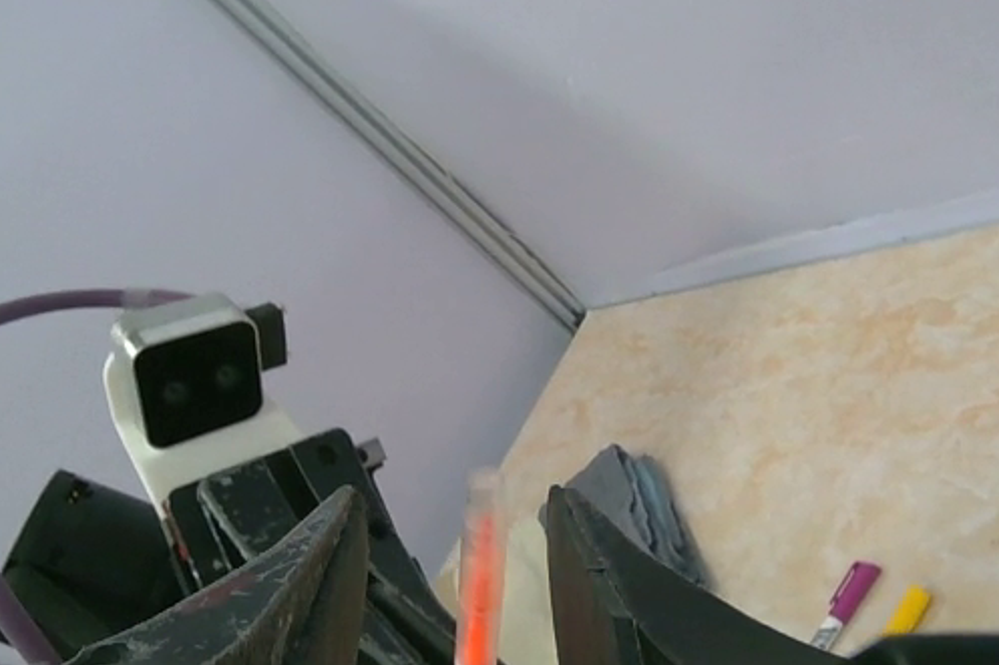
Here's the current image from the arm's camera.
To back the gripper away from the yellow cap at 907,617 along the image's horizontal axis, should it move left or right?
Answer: left
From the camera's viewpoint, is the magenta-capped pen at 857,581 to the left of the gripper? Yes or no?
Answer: No
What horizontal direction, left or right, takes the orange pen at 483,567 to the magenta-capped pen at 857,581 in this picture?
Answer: right
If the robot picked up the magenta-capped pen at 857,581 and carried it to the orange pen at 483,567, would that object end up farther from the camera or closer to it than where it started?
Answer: closer
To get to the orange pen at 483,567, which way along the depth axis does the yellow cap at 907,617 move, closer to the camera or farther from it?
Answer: closer
